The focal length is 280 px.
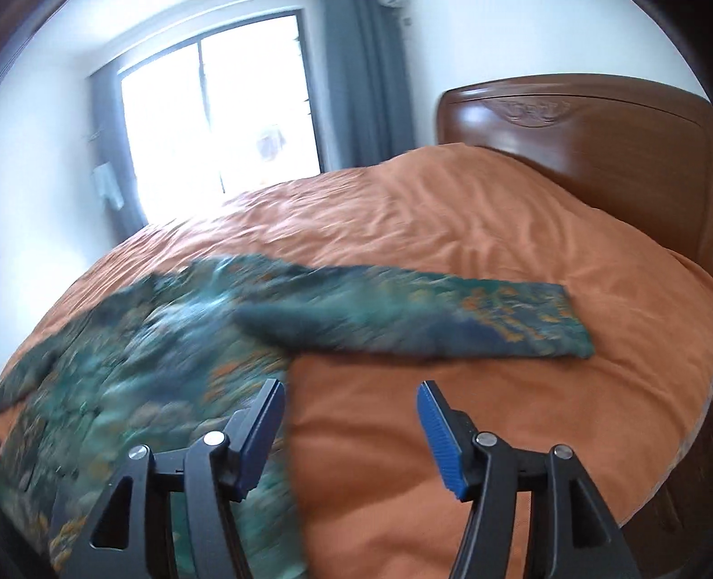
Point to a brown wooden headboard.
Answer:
[603, 146]

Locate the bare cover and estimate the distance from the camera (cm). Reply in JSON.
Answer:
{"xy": [491, 224], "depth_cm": 57.5}

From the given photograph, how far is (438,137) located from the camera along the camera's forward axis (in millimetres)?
1729

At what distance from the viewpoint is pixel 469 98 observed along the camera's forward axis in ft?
4.067

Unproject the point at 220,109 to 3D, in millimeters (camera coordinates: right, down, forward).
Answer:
(-1387, -1921, 2228)

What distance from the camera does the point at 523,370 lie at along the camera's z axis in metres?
0.232

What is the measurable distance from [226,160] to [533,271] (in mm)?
3002

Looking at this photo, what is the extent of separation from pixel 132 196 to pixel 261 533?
3125 millimetres

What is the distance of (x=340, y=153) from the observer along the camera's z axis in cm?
231.9

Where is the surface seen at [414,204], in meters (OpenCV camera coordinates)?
(0.169, -0.252, 0.785)

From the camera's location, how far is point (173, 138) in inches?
84.14

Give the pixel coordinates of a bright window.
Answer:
(220,110)

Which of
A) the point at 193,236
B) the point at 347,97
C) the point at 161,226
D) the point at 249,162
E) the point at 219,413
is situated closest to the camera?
the point at 219,413

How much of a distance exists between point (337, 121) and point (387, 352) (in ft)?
8.081

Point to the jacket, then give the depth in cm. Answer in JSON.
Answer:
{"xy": [142, 358], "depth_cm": 25.3}

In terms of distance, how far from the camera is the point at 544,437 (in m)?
0.165

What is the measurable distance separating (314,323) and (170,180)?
3.078 m

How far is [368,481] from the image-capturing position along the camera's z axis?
0.531 feet

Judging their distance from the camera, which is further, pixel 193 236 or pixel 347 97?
pixel 347 97

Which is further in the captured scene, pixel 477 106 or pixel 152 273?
pixel 477 106

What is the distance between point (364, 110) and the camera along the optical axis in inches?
84.30
